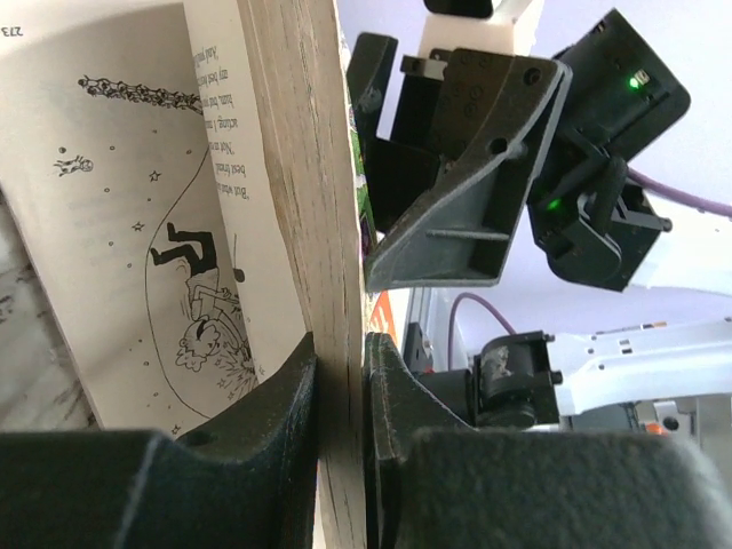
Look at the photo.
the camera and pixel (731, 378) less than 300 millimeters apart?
no
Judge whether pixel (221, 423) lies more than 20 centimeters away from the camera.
no
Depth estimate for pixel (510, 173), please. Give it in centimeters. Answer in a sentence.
The range from the camera to pixel (510, 173) is 22.1 centimeters.
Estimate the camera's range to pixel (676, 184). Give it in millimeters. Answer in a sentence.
Pixel (676, 184) has a depth from the camera of 629 millimeters.
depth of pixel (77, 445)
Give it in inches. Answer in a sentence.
Looking through the camera, pixel (77, 445) is about 1.3 inches away.
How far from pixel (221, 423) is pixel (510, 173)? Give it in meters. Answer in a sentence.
Pixel (221, 423) lies at a distance from pixel (510, 173) of about 0.181 meters.
